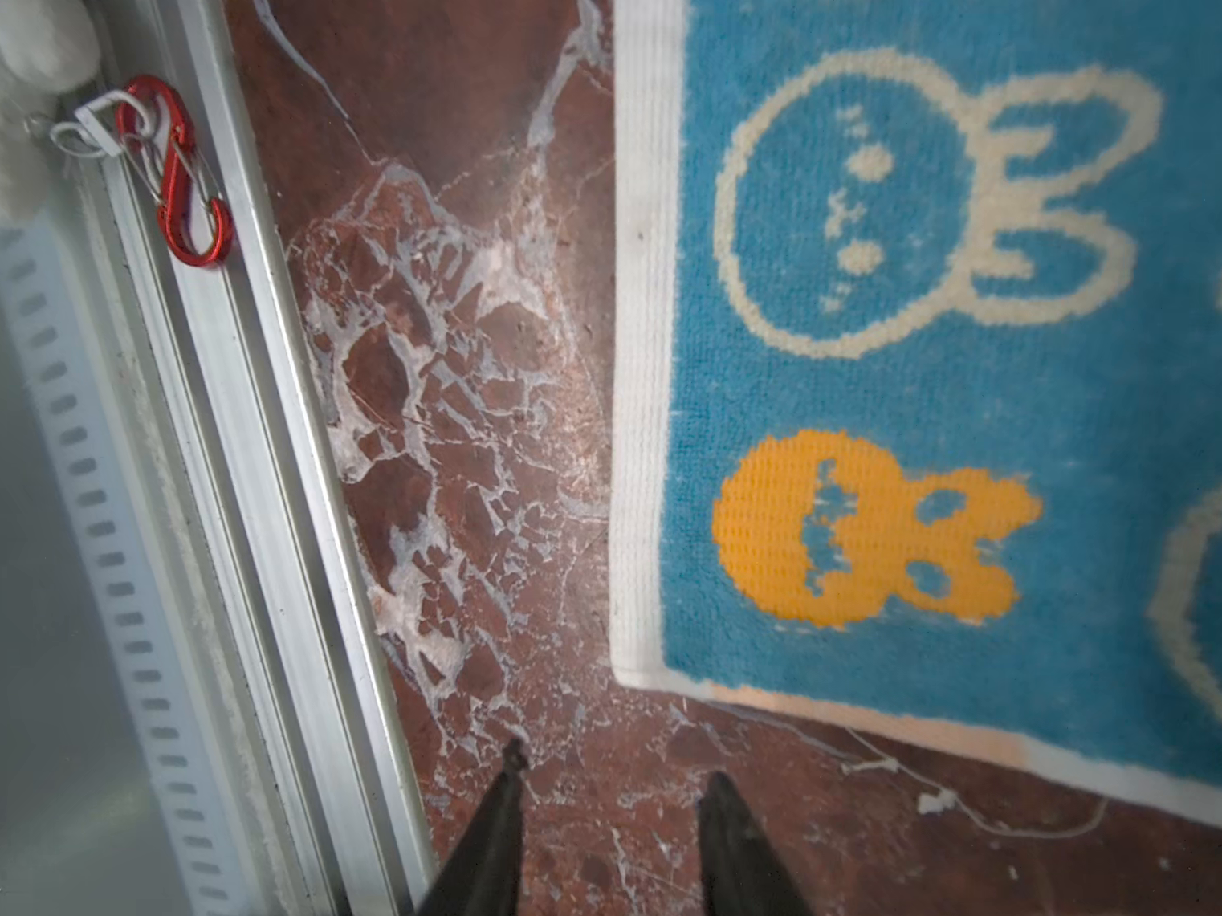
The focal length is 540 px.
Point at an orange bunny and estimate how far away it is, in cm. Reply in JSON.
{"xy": [854, 535], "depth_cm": 11.6}
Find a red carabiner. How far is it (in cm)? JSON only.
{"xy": [181, 180], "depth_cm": 16.0}
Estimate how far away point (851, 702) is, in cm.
12.3
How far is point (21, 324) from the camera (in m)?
0.195
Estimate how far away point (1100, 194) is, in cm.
9.3
